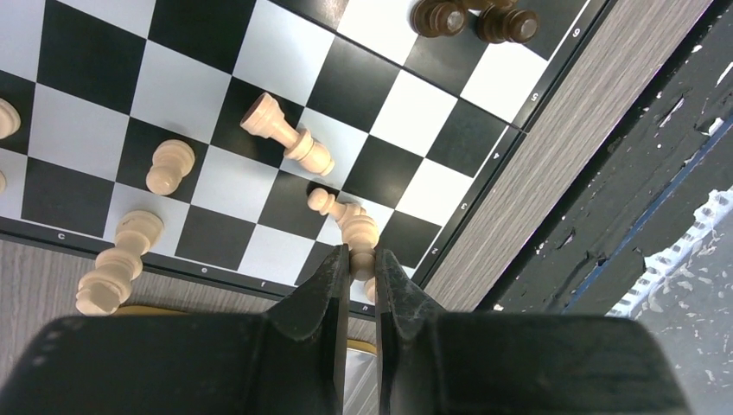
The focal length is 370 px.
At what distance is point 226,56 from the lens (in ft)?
0.481

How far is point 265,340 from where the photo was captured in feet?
0.124

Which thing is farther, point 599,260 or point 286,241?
point 599,260

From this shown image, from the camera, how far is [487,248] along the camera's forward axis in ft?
0.809

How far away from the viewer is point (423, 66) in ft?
0.536

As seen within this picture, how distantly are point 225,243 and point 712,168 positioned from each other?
308 millimetres

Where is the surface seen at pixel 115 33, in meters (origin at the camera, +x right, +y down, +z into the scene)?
(-0.092, -0.064, 0.136)

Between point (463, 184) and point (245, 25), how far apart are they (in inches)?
4.99

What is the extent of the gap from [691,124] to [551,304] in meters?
0.150

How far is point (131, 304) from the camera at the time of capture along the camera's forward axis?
0.703ft

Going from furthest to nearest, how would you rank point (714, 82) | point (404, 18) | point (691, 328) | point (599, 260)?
point (691, 328) > point (599, 260) > point (714, 82) > point (404, 18)

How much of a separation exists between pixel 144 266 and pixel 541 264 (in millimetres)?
247

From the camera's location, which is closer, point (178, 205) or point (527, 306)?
point (178, 205)

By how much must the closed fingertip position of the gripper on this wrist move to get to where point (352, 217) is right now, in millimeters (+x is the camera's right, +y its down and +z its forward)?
(-3, -14, 13)

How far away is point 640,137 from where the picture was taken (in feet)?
0.740

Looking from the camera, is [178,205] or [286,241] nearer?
[178,205]

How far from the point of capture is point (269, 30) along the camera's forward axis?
5.71 inches

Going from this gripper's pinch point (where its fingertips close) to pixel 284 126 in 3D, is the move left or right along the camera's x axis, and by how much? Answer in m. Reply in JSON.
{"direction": "left", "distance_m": 0.030}

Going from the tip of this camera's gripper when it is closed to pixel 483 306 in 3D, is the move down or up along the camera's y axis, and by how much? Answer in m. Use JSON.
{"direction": "down", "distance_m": 0.054}

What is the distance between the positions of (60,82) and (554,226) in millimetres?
272

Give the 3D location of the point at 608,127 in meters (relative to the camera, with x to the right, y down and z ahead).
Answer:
(0.142, -0.047, 0.218)

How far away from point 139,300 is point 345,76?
0.568 feet

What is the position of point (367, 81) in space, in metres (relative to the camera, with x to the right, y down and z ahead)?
(0.001, -0.055, 0.162)

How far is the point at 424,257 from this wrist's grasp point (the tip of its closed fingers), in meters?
0.080

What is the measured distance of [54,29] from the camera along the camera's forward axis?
0.132 m

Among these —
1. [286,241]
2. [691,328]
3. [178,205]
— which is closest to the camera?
[178,205]

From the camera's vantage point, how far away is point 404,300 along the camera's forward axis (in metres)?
0.090
